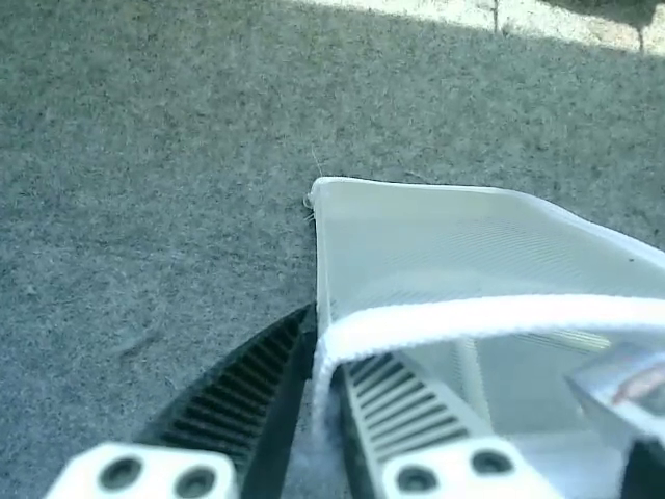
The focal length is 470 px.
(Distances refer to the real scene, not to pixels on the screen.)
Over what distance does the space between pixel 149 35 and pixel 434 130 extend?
20.0 cm

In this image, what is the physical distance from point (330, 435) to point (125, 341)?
0.22 meters

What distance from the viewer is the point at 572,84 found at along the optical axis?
308 mm

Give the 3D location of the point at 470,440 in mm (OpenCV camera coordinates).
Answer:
(23, 32, 79)

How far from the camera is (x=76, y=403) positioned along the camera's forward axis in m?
0.29

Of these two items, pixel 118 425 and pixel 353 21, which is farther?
pixel 353 21

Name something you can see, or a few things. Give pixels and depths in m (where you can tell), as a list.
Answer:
- eraser (623, 381)
- pouch (467, 251): 0.275 m

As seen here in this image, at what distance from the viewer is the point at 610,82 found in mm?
308

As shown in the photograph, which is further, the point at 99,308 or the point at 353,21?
the point at 353,21

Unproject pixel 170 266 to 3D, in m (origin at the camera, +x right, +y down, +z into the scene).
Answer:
(-0.101, 0.011, 0.295)

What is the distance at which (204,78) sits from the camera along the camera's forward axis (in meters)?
0.31

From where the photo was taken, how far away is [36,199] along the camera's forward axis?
0.30 meters

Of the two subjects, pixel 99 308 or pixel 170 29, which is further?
pixel 170 29

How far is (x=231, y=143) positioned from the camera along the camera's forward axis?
30.5 centimetres

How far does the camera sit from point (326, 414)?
0.354 feet

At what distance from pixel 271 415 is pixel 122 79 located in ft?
0.95

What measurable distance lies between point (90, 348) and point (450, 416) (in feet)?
0.87

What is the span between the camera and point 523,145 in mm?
304
